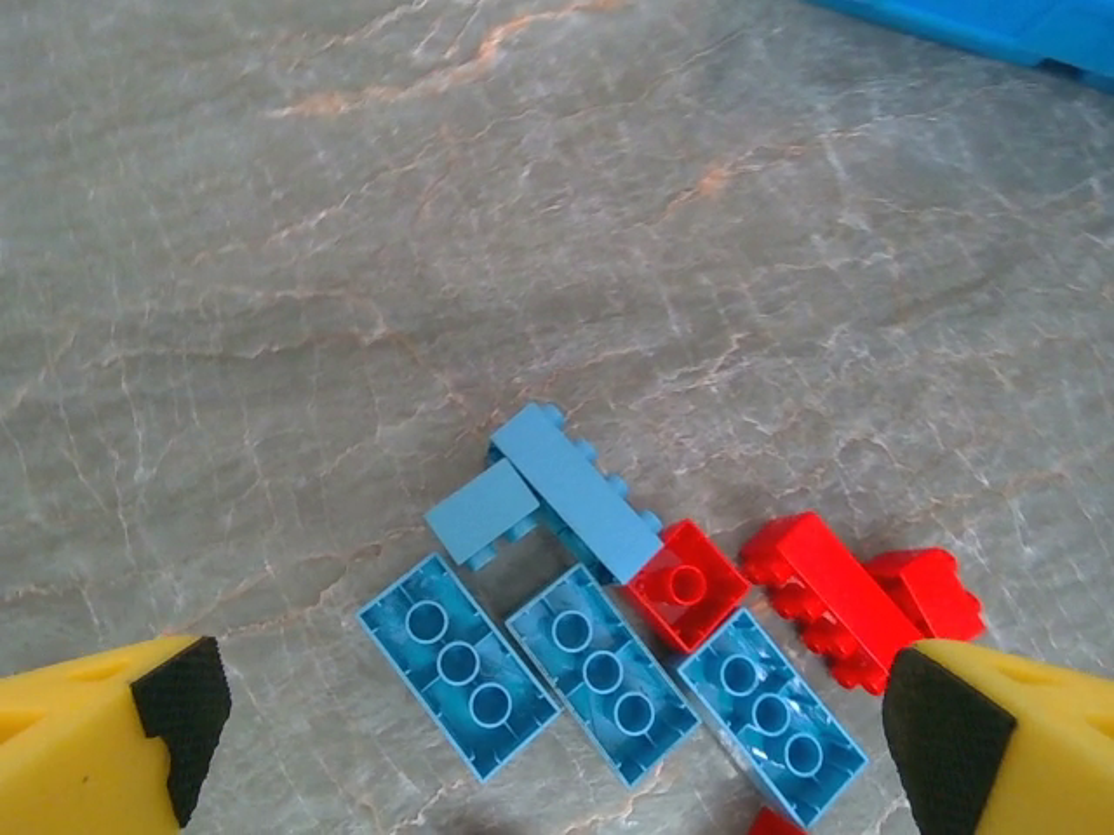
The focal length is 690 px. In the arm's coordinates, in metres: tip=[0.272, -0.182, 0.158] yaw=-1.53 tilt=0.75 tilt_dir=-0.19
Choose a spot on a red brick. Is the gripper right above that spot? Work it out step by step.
Red brick: pixel (690, 585)
Spot straight below the gripper: (480, 638)
Gap right in the image ≈ 0.070 m
Gap up in the image ≈ 0.016 m
Image right, in the arm's axes = (cos(yaw), sin(yaw)) = (cos(-1.53), sin(-1.53)) = (0.041, -0.999)
Image up, in the arm's axes = (-sin(yaw), cos(yaw)) = (0.999, 0.041)
Move = gap right × image right + gap up × image up = 0.070 × (0.041, -0.999) + 0.016 × (0.999, 0.041) = (0.019, -0.069) m
Target = tip + move = (0.272, -0.182) + (0.019, -0.069) = (0.291, -0.251) m
Distance to move = √(0.019² + (-0.069)²) = 0.072 m
Lined up (within 0.02 m)? 0.072 ≥ 0.02, so no
